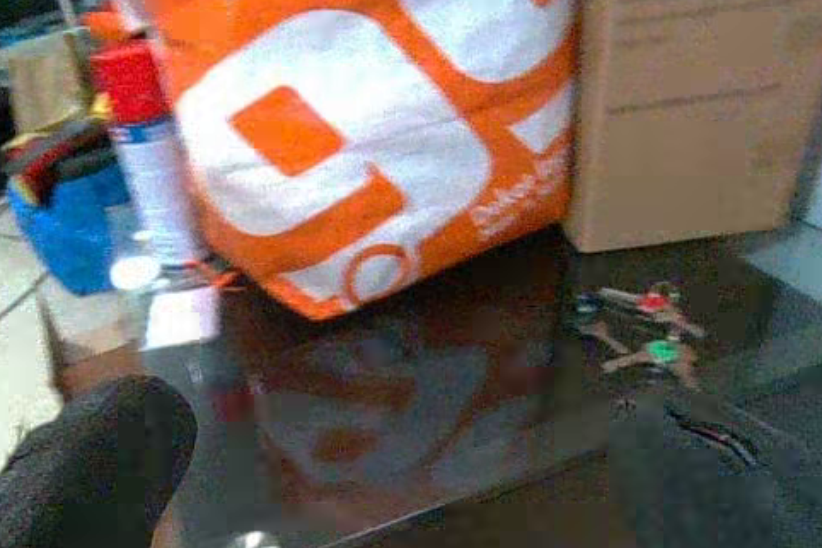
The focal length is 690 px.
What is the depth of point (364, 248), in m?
0.503
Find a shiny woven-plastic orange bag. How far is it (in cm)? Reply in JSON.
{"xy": [370, 111], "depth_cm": 45.4}
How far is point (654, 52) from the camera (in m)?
0.470
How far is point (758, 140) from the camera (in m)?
0.517
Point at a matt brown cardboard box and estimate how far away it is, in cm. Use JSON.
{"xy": [701, 84], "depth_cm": 48.6}
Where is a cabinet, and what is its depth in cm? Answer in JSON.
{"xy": [353, 472], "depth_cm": 42.3}
